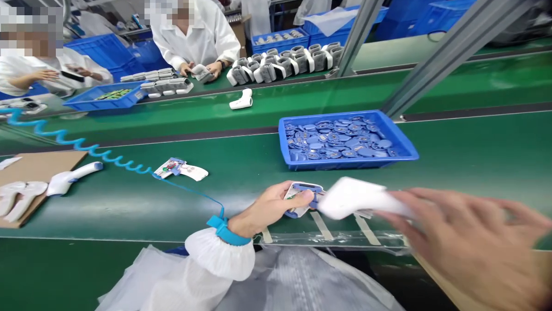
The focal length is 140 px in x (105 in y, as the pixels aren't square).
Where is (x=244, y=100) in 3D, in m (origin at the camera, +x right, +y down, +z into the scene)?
(-0.118, -0.280, 0.524)

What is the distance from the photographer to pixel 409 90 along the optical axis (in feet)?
1.145

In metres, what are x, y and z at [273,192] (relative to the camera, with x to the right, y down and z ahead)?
(-0.006, 0.085, 0.254)

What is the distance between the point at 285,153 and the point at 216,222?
21.7 cm

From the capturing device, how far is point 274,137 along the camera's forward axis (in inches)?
17.00

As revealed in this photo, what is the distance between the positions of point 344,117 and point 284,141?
0.194 metres

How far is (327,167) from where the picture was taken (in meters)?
0.366

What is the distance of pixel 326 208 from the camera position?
0.239 metres

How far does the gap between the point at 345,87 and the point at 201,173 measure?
2.363 feet

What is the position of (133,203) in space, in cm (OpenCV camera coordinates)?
(-38.9, 17.5, 33.9)

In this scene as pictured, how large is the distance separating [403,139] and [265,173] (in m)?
0.307

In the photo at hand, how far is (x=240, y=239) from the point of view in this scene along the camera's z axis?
8.88 inches

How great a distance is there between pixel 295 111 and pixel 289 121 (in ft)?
1.522

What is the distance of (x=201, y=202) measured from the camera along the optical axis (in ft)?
1.115

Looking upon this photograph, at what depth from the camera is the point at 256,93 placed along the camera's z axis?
27.33 inches

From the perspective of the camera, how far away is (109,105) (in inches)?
20.57

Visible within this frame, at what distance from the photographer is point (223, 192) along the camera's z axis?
0.352 m
